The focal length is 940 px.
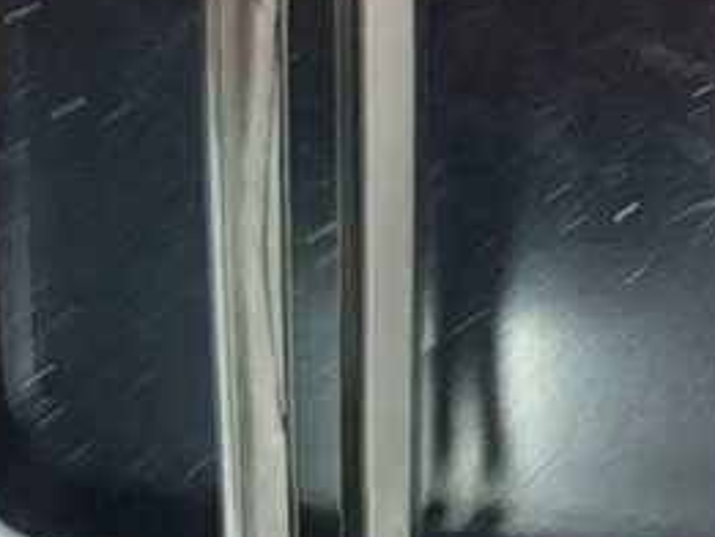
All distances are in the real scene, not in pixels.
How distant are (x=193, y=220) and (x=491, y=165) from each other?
6.7cm

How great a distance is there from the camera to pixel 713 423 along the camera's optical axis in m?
0.198

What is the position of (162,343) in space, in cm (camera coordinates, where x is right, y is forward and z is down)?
(-4.5, 21.6, 1.7)

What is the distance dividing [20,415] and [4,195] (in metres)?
0.055

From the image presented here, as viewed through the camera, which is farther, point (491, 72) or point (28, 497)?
point (28, 497)

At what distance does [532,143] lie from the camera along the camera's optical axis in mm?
191

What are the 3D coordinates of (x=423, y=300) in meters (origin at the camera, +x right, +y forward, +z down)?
(0.014, 0.203, 0.007)

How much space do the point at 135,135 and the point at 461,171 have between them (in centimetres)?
7.2

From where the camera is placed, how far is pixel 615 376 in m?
0.200

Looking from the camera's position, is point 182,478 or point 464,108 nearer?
point 464,108

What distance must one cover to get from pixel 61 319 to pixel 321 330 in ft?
0.210

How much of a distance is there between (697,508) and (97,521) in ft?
0.467

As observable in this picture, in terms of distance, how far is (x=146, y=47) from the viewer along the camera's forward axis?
19.9cm

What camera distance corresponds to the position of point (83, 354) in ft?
0.724

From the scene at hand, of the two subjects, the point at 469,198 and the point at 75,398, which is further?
the point at 75,398

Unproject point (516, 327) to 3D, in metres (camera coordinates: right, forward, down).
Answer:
(0.034, 0.201, 0.013)

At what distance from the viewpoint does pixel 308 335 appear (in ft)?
0.692

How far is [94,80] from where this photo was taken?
0.667ft

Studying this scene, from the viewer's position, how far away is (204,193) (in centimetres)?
20.6

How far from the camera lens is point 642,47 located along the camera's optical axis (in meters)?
0.182
